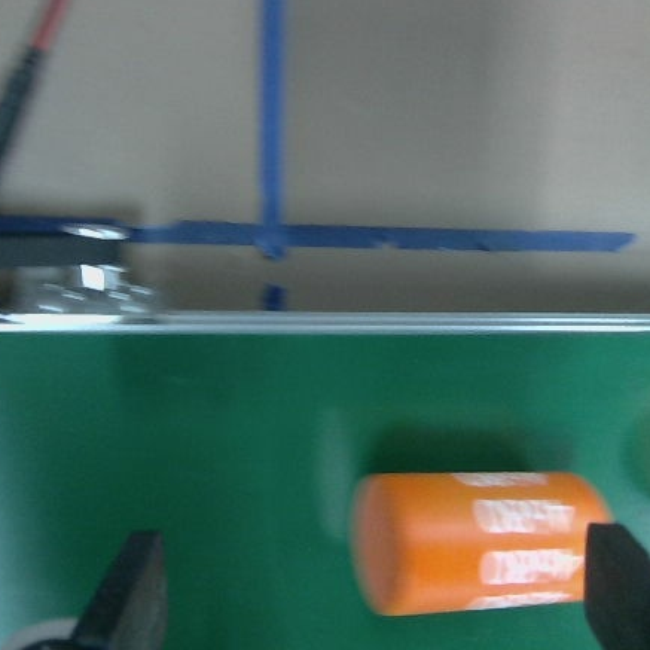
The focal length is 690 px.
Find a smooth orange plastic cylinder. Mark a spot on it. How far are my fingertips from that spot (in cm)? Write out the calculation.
Where the fingertips would meet: pixel (368, 543), depth ≈ 16.0 cm
Smooth orange plastic cylinder: pixel (445, 542), depth ≈ 23.9 cm
Ahead = object depth − fingertip depth = 23.9 − 16.0 = 7.9 cm
Right of the fingertips ≈ 3.3 cm
Down from the fingertips ≈ 2.8 cm
Straight-line distance = √(ahead² + right² + down²) = √(7.9² + 3.3² + 2.8²) = 9.0 cm
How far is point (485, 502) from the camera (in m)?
0.250
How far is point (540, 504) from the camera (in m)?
0.255
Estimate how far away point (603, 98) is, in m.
0.328
